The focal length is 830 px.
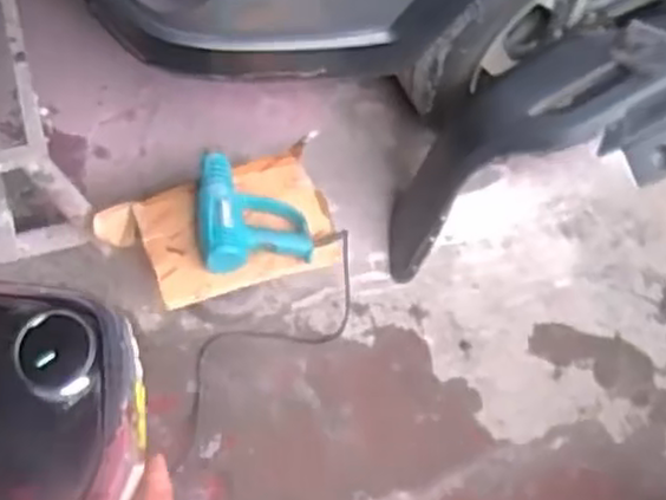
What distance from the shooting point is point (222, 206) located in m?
1.396

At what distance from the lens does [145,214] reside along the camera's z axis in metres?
1.416

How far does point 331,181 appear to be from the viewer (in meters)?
1.687

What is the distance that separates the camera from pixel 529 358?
1.614 m

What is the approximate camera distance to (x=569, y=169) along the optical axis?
1805 millimetres

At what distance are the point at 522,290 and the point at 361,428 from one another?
42.9 cm

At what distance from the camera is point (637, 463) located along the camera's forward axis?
1541 mm

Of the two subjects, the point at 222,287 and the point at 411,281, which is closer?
the point at 222,287

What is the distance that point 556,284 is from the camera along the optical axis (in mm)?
1695

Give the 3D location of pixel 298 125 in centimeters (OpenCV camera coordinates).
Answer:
(-7.3, -25.4, 170.3)

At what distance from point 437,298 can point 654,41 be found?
0.587m

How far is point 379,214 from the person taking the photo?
1670 mm

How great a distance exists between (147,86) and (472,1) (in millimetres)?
812

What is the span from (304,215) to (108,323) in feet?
3.102

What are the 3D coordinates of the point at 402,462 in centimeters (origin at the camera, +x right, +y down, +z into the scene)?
(11.8, 37.2, 149.7)

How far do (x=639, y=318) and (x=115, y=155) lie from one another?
1089 millimetres

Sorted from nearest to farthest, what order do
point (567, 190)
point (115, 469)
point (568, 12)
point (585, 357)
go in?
point (115, 469) < point (568, 12) < point (585, 357) < point (567, 190)

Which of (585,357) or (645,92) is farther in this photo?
(585,357)

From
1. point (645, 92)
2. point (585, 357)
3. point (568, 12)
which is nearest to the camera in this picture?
point (645, 92)

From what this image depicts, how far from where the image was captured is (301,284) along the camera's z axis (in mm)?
1613

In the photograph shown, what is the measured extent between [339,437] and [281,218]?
1.336 feet

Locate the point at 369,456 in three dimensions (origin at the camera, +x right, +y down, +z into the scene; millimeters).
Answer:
(61, 364, 1498)

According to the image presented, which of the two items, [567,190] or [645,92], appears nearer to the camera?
[645,92]
